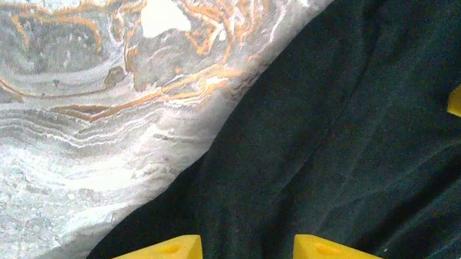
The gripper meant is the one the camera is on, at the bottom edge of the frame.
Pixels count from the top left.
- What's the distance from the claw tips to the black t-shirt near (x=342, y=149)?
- Approx. 8.8 centimeters
